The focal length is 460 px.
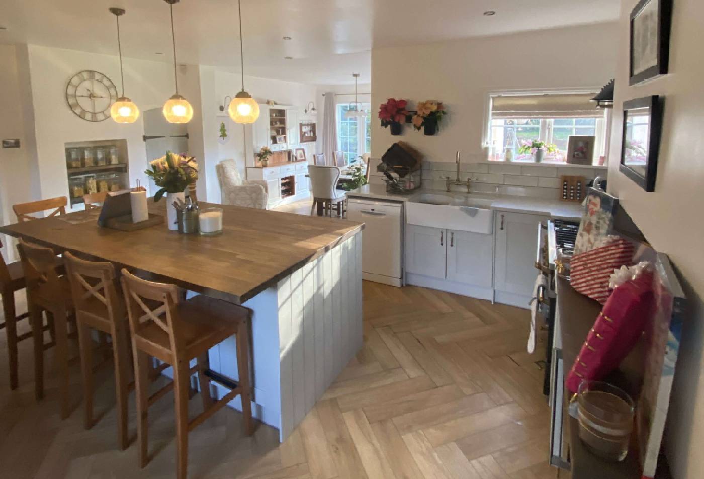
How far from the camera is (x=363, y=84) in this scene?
32.8 feet

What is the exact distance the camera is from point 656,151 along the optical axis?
4.35ft

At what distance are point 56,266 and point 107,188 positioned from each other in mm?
3657

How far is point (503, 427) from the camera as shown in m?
2.47

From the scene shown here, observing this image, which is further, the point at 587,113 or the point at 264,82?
the point at 264,82

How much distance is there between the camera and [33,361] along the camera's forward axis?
10.4ft

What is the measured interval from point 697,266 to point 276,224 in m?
2.48

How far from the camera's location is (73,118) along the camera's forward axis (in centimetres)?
517

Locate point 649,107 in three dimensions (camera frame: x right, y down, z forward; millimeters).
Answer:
(870, -386, 1341)

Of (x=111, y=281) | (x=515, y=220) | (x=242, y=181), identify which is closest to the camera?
(x=111, y=281)

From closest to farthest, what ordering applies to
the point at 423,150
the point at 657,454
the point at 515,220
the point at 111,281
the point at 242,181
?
the point at 657,454
the point at 111,281
the point at 515,220
the point at 423,150
the point at 242,181

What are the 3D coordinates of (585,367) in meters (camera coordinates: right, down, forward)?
(0.62, 0.34, 1.21)

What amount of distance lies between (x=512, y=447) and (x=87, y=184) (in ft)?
17.9

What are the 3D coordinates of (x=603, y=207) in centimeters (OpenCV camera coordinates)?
(115, -15, 210)

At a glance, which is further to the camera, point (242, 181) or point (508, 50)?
point (242, 181)

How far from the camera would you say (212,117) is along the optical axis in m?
6.73

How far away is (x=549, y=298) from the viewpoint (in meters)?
2.40

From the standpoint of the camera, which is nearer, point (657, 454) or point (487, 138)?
point (657, 454)

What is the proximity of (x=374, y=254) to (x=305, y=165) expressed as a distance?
5.27 metres

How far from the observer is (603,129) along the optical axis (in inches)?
160

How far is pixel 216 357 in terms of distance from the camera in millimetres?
2633

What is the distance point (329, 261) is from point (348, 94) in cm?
813

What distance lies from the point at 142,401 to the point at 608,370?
6.52ft
